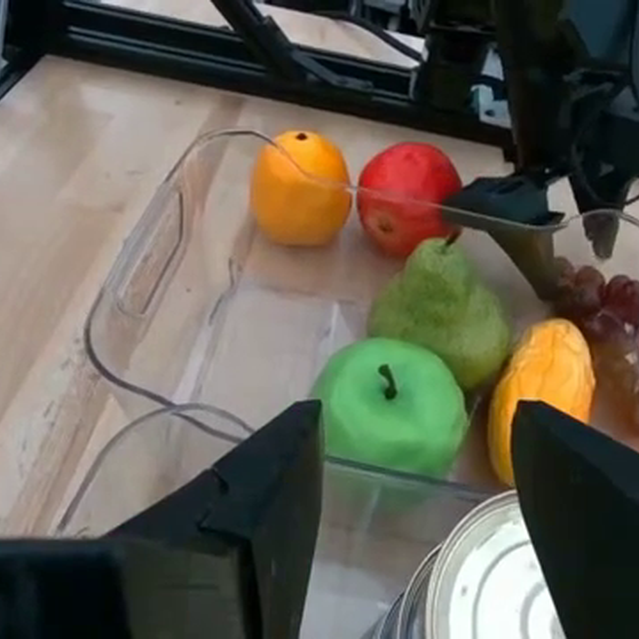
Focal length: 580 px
tip-to-can at x=476, y=593 offset: right: 2.2 centimetres, down: 7.2 centimetres, forward: 2.8 centimetres
the green apple at x=386, y=389 offset from the gripper tips along pointing direction: 13.0 centimetres
the pear at x=437, y=311 distance along gripper axis: 18.3 centimetres
